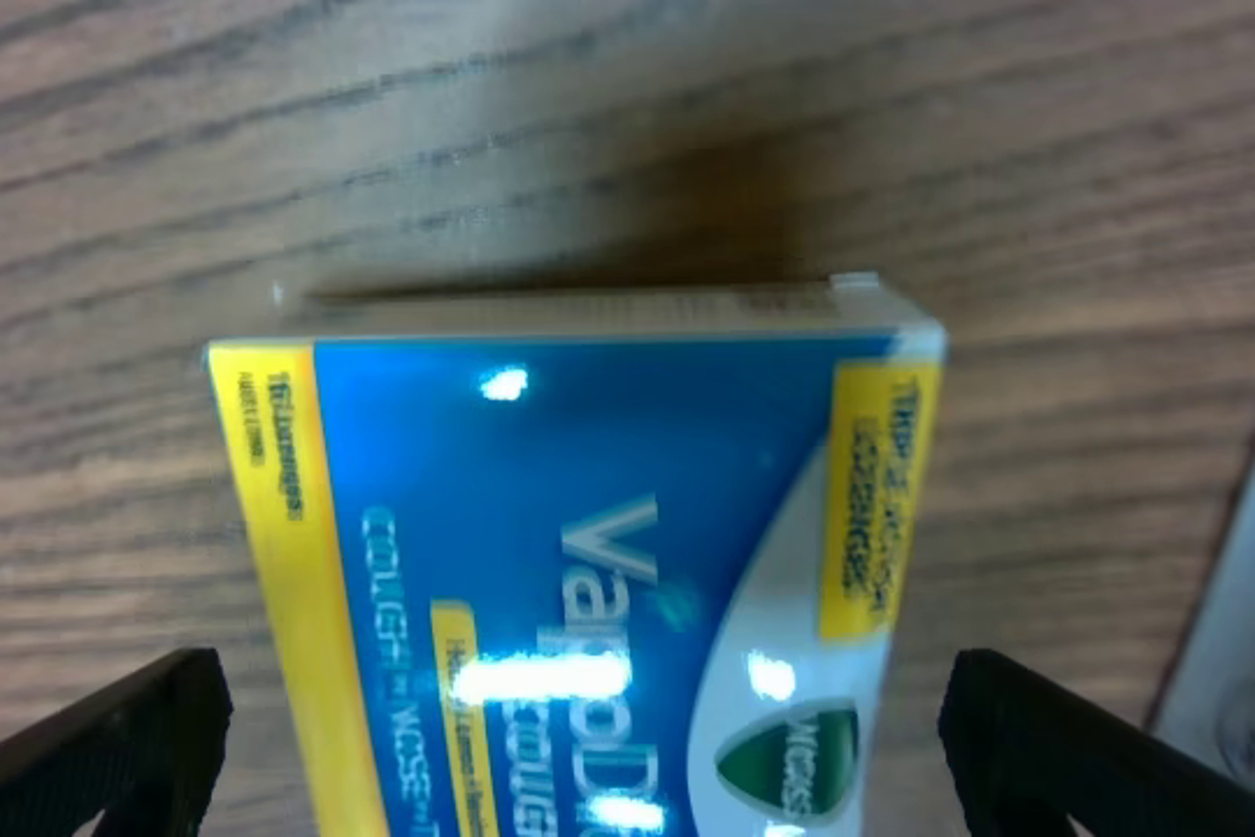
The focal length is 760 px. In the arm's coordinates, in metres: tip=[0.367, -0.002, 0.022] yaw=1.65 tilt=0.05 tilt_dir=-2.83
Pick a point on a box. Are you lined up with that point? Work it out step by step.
Box: pixel (577, 487)
Spot straight below the gripper: (572, 692)
Offset right in the picture: about 0.000 m
Offset up in the picture: about 0.028 m
Picture right, in the arm's axes = (cos(yaw), sin(yaw)) = (cos(1.65), sin(1.65)) = (-0.079, 0.997)
Picture up, in the arm's axes = (-sin(yaw), cos(yaw)) = (-0.997, -0.079)
Move = offset right * picture right + offset up * picture up = 0.000 * (-0.079, 0.997) + 0.028 * (-0.997, -0.079) = (-0.028, -0.002) m
Target = tip + move = (0.367, -0.002) + (-0.028, -0.002) = (0.339, -0.004) m
Distance to move = sqrt((-0.028)^2 + (-0.002)^2) = 0.028 m
Lined up (within 0.02 m)? 0.028 >= 0.02, so no
